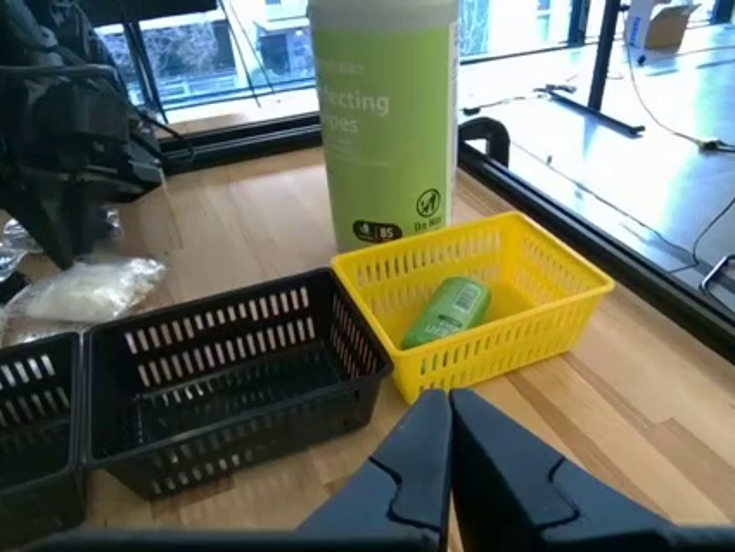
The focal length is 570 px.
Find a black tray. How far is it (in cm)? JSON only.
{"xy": [236, 378], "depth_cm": 36.8}
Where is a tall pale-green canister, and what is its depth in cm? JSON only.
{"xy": [384, 40], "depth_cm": 35.8}
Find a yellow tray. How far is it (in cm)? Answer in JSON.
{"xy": [547, 284], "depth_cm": 40.1}
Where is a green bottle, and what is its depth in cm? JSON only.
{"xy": [453, 312], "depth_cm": 37.7}
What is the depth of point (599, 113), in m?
3.27
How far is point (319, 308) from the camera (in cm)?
37.6
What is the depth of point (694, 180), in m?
2.58
